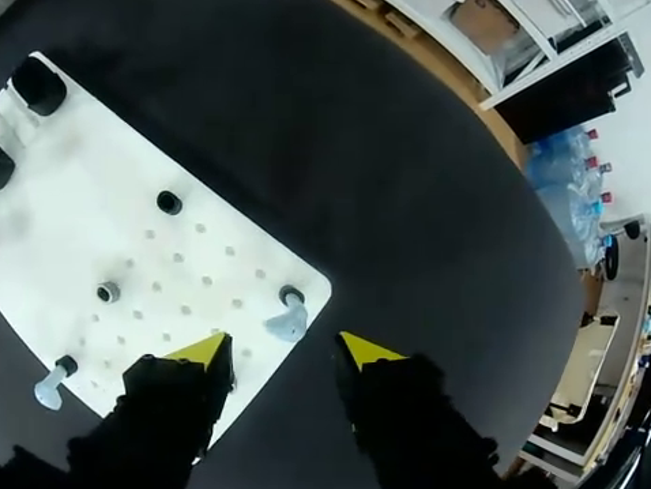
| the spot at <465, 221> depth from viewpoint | 20.2 cm |
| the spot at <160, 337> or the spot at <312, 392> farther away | the spot at <312, 392> |
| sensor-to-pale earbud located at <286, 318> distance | 12.5 cm |
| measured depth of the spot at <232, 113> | 15.4 cm |
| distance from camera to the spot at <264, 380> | 14.8 cm |
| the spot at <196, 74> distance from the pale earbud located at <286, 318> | 15.7 cm |
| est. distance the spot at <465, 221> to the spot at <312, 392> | 16.2 cm |
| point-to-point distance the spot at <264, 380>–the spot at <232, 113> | 15.8 cm |
